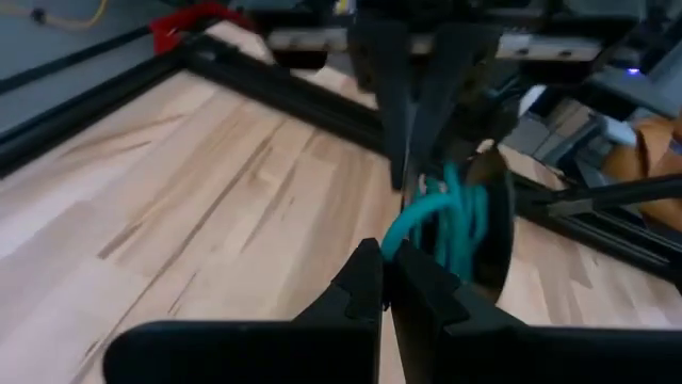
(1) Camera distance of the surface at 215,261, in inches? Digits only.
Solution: 10.7
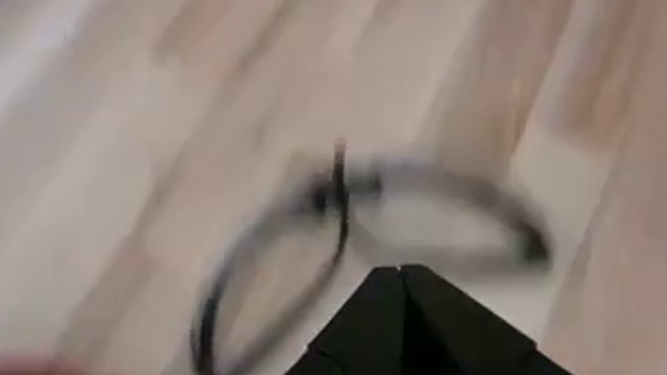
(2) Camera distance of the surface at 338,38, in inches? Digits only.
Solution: 12.1
